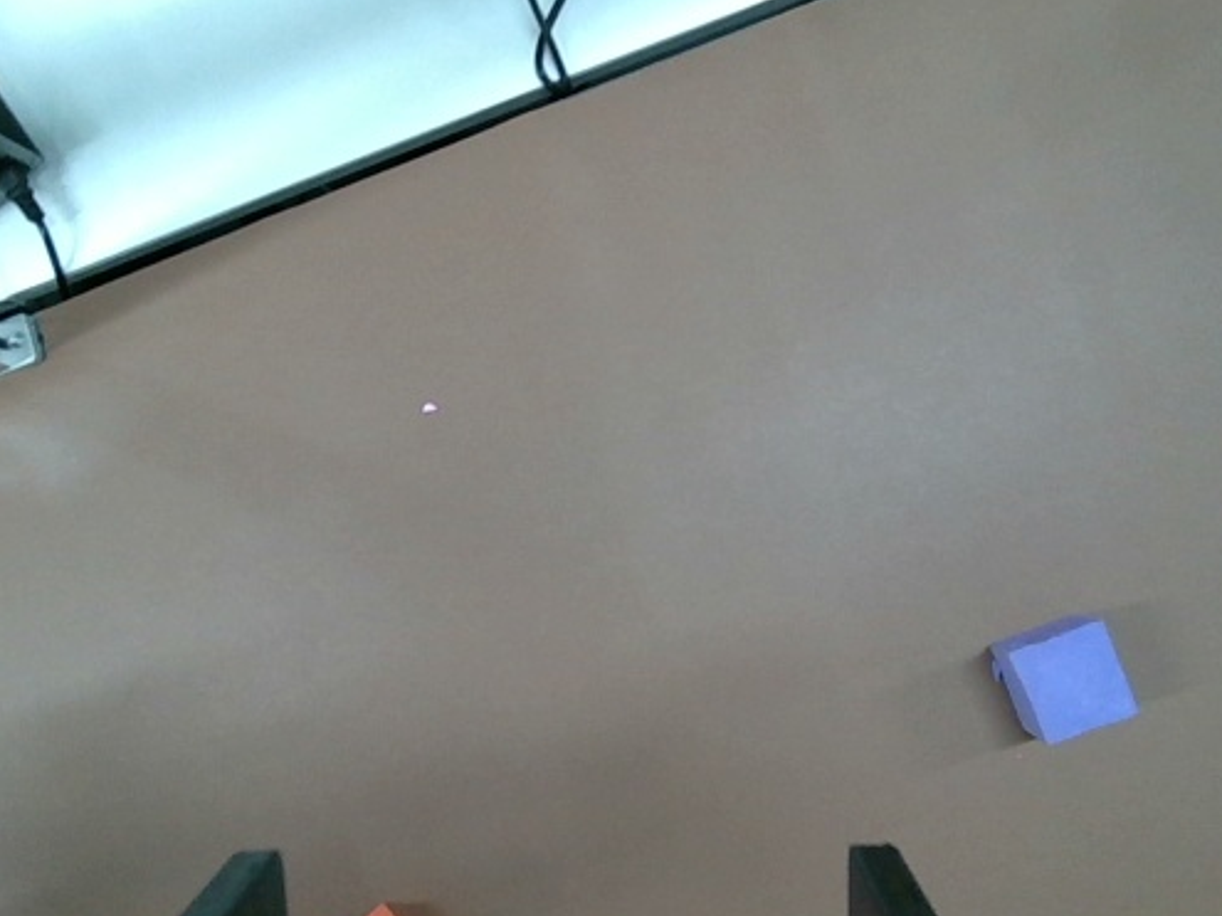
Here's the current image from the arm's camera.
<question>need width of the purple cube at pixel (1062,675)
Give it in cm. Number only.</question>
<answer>6.9</answer>
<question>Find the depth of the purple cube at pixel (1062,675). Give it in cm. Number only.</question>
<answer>58.6</answer>
